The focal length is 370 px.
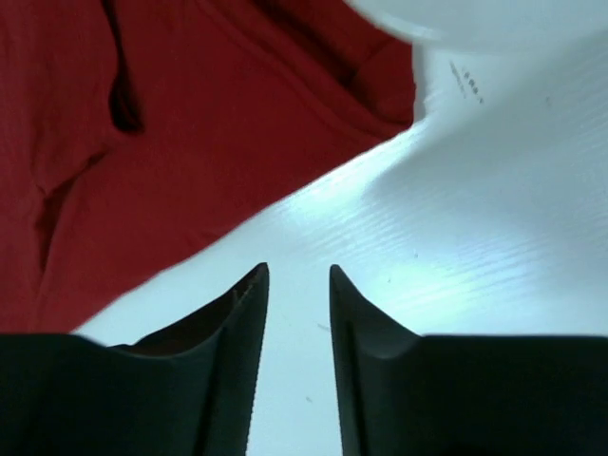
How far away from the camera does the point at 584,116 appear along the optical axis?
0.139m

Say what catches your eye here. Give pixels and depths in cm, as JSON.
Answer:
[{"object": "basket", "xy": [494, 19], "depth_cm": 14.0}]

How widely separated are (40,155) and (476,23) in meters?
0.300

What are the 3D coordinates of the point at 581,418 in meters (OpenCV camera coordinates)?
(0.022, 0.016, 0.030)

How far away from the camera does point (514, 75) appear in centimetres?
14.4

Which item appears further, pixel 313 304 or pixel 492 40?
pixel 313 304

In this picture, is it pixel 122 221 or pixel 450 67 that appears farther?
pixel 122 221

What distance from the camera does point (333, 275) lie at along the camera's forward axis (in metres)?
0.133

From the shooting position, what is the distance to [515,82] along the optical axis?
14.5 centimetres

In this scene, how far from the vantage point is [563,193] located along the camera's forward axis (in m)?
0.152

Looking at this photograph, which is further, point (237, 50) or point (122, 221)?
point (122, 221)

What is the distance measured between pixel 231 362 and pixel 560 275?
0.496 ft

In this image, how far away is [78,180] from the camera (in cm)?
27.7

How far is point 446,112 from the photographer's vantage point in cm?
15.9

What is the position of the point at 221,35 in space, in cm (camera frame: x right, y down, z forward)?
(-4.6, -9.6, 18.7)

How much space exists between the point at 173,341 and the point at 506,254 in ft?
0.500

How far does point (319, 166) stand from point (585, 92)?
113 millimetres

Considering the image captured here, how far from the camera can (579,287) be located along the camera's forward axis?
0.535 feet
